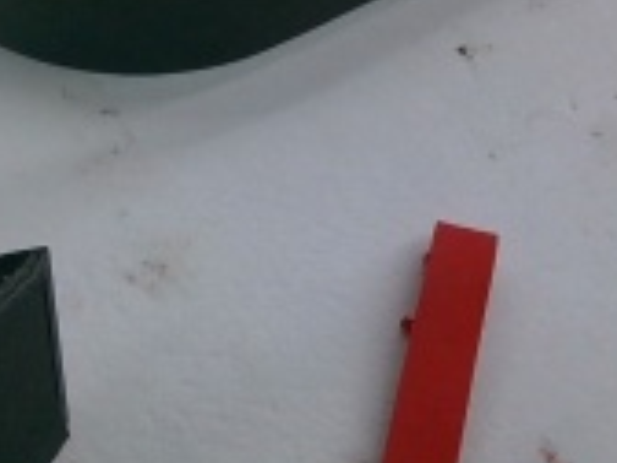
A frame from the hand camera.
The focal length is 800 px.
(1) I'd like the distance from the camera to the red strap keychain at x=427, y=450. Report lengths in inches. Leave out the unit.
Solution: 7.0
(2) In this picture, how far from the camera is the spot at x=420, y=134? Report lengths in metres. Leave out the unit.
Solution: 0.241
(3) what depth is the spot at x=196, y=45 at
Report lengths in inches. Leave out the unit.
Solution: 9.3
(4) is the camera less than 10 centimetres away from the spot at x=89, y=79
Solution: no
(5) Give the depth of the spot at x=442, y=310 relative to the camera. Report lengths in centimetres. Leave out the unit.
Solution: 19.5
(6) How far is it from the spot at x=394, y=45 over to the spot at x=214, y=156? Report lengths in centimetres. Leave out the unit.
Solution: 7.5
